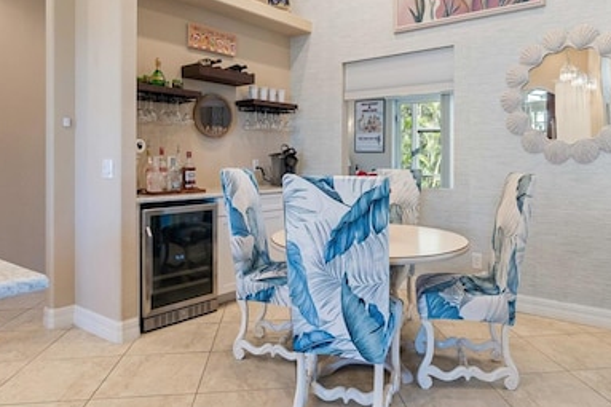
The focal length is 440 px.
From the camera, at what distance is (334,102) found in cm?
440

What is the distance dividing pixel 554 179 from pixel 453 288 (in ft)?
5.07

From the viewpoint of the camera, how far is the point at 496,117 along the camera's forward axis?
3370 millimetres

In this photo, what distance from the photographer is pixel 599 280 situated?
3.03m

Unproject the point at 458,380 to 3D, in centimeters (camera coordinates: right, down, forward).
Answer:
(83, 94, 238)

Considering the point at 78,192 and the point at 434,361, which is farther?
the point at 78,192

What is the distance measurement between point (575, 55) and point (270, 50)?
2.85 m

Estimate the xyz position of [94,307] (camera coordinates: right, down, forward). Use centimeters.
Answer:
(-141, 69, 315)

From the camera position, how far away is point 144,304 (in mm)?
3095

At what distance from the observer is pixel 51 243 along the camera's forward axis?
3239 mm

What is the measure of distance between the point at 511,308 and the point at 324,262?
41.8 inches

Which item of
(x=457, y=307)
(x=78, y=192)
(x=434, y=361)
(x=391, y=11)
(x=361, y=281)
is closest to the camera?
(x=361, y=281)

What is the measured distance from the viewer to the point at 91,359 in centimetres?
275

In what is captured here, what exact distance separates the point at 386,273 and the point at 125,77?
2.12 metres

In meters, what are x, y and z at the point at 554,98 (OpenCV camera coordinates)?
(1.87, -0.79, 3.09)

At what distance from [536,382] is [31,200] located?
4.54 meters

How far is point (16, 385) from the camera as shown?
8.03ft

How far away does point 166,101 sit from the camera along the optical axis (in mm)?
3685

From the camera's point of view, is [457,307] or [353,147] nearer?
[457,307]

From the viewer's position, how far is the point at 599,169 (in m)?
2.96

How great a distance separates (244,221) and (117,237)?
0.90 m

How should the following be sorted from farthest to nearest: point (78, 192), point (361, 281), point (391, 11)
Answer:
point (391, 11) → point (78, 192) → point (361, 281)

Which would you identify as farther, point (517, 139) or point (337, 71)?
point (337, 71)
